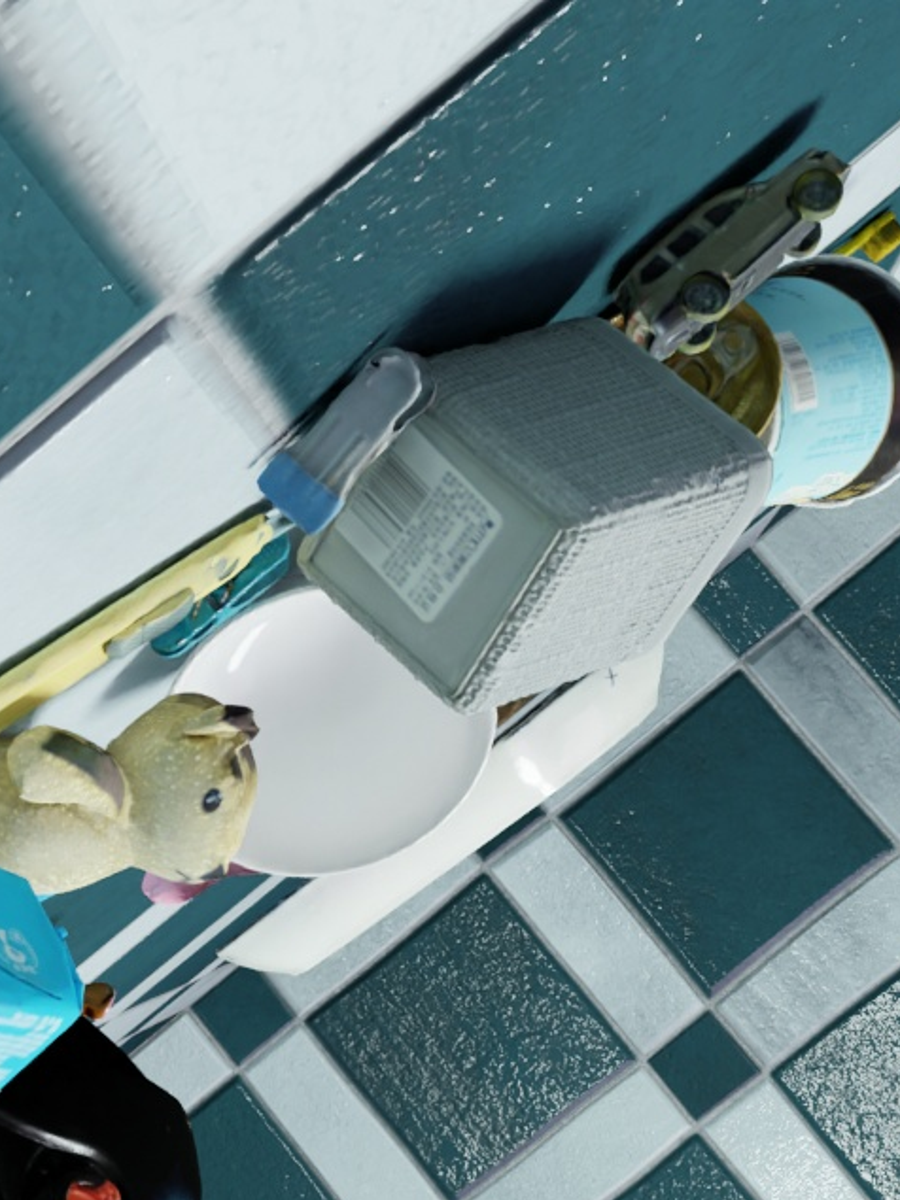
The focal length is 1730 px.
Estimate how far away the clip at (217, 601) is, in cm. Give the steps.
Edges: (158, 656), (294, 545)
Physical size ≈ 5.6 cm
Apparent size = sqrt((294 - 158)^2 + (656 - 545)^2) = 176 px
Distance from the camera = focal length * physical size / apparent size = 1730 * 5.6 / 176 = 55.0 cm
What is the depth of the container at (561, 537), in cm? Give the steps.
Edges: (658, 360), (417, 679)
Physical size ≈ 12.4 cm
Apparent size = sqrt((658 - 417)^2 + (679 - 360)^2) = 400 px
Distance from the camera = focal length * physical size / apparent size = 1730 * 12.4 / 400 = 53.6 cm
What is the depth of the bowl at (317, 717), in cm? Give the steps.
Edges: (188, 658), (431, 830)
Physical size ≈ 10.6 cm
Apparent size = sqrt((431 - 188)^2 + (830 - 658)^2) = 298 px
Distance from the camera = focal length * physical size / apparent size = 1730 * 10.6 / 298 = 61.5 cm
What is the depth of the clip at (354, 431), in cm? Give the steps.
Edges: (275, 511), (425, 362)
Physical size ≈ 5.8 cm
Apparent size = sqrt((425 - 275)^2 + (511 - 362)^2) = 211 px
Distance from the camera = focal length * physical size / apparent size = 1730 * 5.8 / 211 = 47.6 cm
